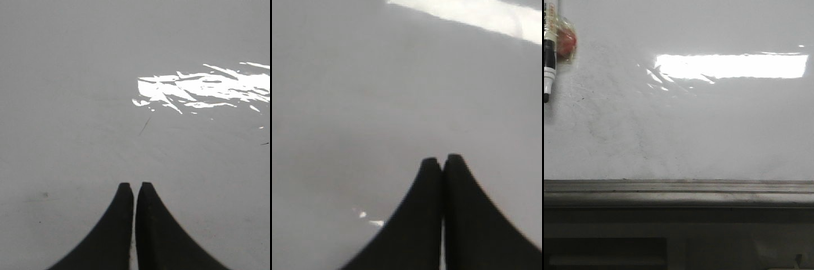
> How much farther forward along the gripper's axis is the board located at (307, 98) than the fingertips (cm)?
About 8.6 centimeters.
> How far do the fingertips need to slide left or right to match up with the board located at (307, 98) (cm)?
7.0 centimeters left.
